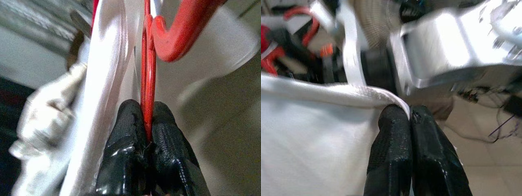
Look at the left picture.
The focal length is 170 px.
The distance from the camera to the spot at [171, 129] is 2.5in.
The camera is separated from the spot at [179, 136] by 2.4in.
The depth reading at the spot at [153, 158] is 2.4in.
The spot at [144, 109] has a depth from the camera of 2.9in.
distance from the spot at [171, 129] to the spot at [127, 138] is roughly 0.7in
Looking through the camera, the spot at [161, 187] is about 2.3in away.
